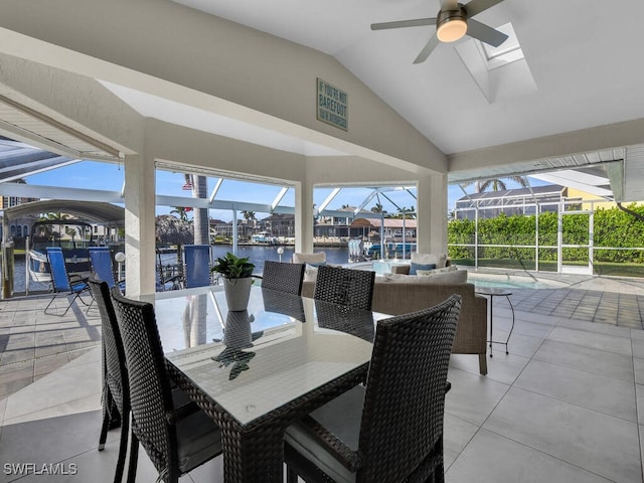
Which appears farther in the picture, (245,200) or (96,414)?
(245,200)

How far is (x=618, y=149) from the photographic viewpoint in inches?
158

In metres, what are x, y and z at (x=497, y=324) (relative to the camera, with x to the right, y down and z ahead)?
(2.31, 1.09, 3.99)

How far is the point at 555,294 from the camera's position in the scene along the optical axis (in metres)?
5.80

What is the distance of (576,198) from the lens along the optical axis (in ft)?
27.3

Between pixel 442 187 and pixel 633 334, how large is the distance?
10.4ft

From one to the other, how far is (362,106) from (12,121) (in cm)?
341

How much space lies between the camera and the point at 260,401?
0.92 meters

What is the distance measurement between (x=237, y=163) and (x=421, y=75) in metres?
2.91

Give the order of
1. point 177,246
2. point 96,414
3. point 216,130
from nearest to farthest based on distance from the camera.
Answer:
point 96,414 < point 216,130 < point 177,246

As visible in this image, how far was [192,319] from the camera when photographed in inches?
72.7

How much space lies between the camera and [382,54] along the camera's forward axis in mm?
3295

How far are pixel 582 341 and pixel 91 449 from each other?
4.46m

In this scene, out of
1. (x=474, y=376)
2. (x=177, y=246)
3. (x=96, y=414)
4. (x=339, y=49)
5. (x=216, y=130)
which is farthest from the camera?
(x=177, y=246)

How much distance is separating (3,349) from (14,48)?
9.47ft

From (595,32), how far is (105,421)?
4781 millimetres

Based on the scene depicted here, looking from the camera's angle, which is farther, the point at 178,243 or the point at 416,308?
the point at 178,243

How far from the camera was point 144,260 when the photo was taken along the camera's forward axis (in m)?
3.75

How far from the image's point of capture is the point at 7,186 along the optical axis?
4.24 m

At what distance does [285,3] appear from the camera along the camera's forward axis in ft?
7.72

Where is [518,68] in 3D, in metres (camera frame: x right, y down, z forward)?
(2.30, -2.01, 3.54)

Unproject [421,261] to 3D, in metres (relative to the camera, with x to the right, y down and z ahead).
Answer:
(1.67, 0.33, 5.12)

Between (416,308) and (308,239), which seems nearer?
(416,308)
